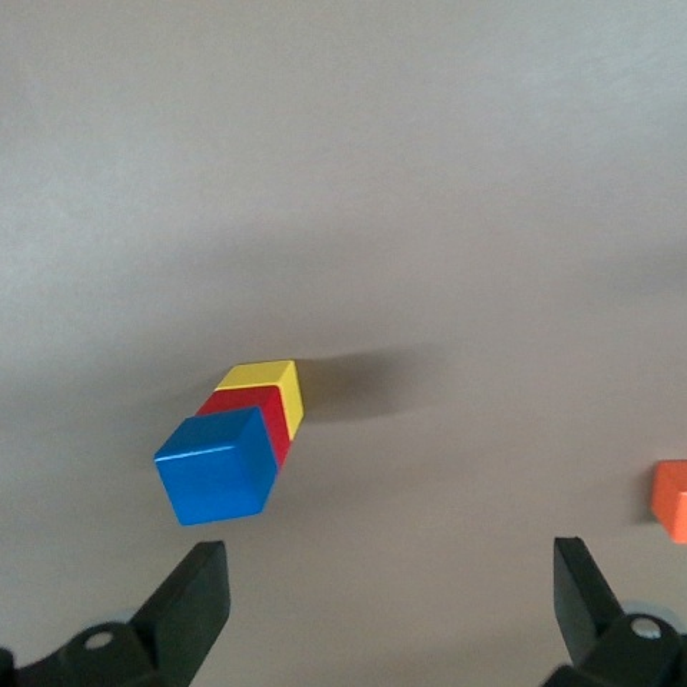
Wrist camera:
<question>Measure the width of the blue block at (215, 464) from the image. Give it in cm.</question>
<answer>approximately 6.7cm</answer>
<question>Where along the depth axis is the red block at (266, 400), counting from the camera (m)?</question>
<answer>approximately 0.369m</answer>
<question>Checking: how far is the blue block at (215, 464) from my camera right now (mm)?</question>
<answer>approximately 304mm</answer>
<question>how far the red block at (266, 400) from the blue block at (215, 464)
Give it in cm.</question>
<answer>approximately 7.2cm</answer>
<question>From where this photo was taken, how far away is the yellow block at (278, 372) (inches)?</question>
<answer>approximately 16.3in</answer>
